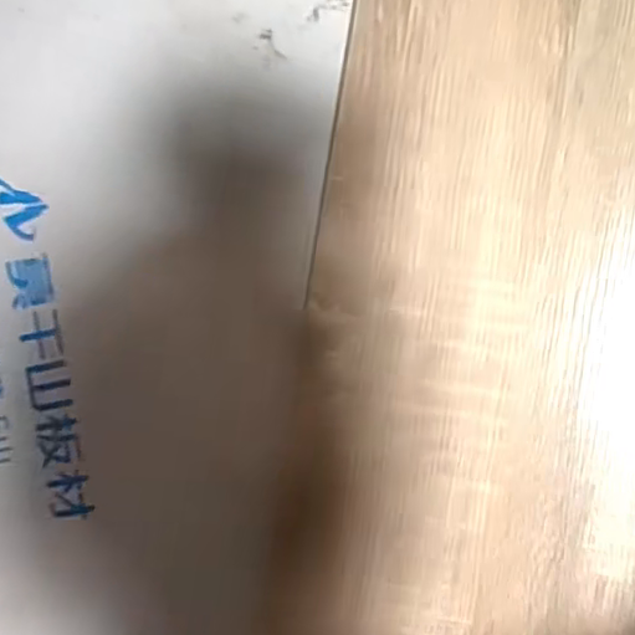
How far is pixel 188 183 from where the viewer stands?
1.501 feet

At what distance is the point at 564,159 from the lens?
15.20 inches

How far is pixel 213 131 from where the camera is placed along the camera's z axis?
1.472ft

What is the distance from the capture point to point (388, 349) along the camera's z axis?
42.0cm

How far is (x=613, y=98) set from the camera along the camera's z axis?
37.6 cm

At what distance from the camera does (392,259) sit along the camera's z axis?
41.6 cm

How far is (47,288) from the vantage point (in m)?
0.490

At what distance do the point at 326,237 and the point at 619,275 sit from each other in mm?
172

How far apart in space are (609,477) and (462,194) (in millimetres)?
182

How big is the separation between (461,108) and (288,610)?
0.312 m

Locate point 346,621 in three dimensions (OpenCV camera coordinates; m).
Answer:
(0.022, 0.175, 0.435)

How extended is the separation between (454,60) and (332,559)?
11.84 inches

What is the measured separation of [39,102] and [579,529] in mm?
422

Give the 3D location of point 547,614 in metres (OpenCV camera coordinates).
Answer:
(0.134, 0.167, 0.406)

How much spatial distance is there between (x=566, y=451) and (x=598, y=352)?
6.0 cm

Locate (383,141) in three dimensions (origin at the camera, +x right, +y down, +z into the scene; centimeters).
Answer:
(4.2, -10.5, 41.2)

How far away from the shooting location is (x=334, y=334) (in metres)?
0.430

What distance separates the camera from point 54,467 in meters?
0.489
